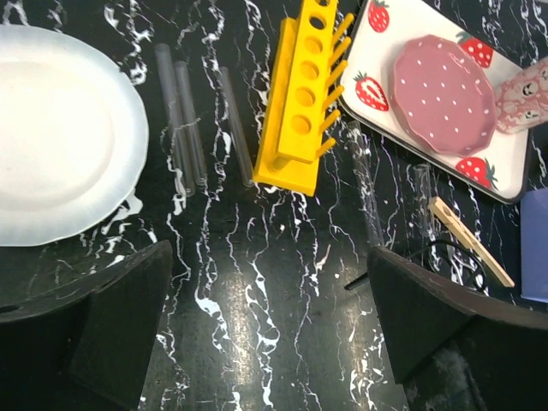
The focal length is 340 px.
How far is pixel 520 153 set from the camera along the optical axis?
547mm

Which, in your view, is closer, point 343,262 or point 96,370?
point 96,370

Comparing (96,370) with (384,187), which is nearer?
(96,370)

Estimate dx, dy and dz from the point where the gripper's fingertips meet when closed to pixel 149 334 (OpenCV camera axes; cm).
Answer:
(-4.4, 2.7, -2.8)

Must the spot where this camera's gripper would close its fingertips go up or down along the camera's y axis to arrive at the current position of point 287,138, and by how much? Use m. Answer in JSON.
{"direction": "up", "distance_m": 0.087}

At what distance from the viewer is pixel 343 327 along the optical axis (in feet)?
1.316

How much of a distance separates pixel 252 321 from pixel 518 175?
48.4 centimetres

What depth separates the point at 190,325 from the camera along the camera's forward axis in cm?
34.8

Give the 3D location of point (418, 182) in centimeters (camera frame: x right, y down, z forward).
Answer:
(20.6, -3.7, 47.8)

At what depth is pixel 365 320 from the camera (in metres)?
0.411

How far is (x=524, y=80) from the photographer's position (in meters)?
0.484

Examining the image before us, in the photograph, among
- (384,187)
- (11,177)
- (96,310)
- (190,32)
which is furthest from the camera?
(384,187)

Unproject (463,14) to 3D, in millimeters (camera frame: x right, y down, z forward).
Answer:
(333, -343, 584)

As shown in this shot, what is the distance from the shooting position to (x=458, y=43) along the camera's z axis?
556 mm

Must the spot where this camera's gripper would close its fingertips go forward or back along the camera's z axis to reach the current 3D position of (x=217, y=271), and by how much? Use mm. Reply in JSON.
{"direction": "forward", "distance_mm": 218}

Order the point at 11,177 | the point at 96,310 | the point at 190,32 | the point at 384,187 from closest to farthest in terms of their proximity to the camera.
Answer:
the point at 96,310 < the point at 11,177 < the point at 190,32 < the point at 384,187

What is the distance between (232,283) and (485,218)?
0.399 meters

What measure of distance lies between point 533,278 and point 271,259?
40.1 centimetres

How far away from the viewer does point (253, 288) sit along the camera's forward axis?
1.234 ft

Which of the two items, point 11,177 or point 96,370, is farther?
point 11,177

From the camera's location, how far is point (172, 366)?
0.335 m

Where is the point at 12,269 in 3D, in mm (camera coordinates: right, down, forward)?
(-246, 57, 308)

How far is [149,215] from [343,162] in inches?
9.94

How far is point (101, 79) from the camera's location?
0.330m

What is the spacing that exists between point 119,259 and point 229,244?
115mm

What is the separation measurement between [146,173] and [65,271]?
0.125 metres

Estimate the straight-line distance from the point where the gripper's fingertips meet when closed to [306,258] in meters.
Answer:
0.260
